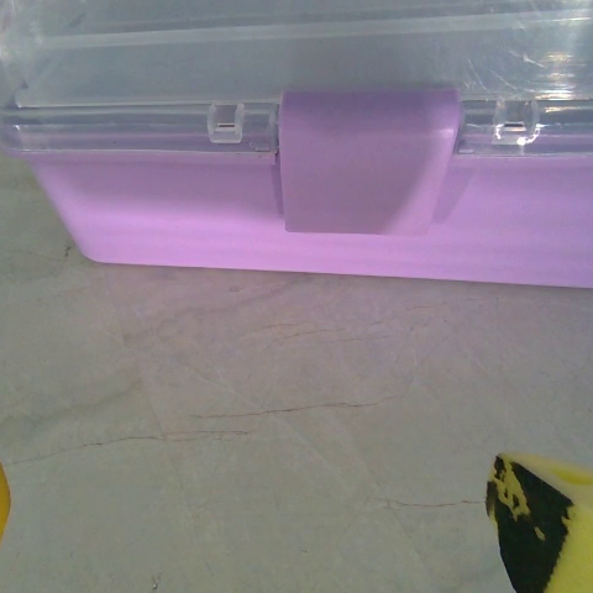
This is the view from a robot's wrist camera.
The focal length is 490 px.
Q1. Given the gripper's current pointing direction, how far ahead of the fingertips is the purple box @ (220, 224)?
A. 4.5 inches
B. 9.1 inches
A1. A

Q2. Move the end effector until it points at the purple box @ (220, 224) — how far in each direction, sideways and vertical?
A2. Left: 0.4 inches / up: 0.6 inches.

